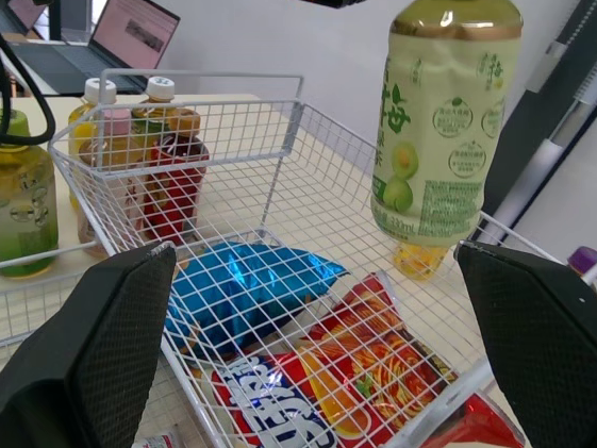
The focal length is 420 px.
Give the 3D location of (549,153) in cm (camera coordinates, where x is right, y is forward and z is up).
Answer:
(40.3, 67.1, 11.3)

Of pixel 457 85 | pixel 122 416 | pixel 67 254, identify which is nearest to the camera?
pixel 122 416

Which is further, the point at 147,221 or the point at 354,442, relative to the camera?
the point at 147,221

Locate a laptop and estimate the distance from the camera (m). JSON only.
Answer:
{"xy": [143, 33], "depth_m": 1.106}

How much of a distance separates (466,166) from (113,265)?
16.7cm

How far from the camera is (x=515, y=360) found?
0.265 feet

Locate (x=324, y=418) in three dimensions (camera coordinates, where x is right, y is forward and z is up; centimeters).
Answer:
(1.6, 25.9, -12.0)

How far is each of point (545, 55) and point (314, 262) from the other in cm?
54.3

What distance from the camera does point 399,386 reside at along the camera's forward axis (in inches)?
10.89

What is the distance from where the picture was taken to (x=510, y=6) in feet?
0.526

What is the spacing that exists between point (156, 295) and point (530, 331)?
73 millimetres

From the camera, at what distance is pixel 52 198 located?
1.181 ft

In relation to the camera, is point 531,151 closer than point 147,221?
No

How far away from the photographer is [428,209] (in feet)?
0.678

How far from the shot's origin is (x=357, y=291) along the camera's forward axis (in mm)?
347

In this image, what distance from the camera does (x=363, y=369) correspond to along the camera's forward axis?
0.921 feet

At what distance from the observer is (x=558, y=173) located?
0.671 metres

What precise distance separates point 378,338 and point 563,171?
1.780ft
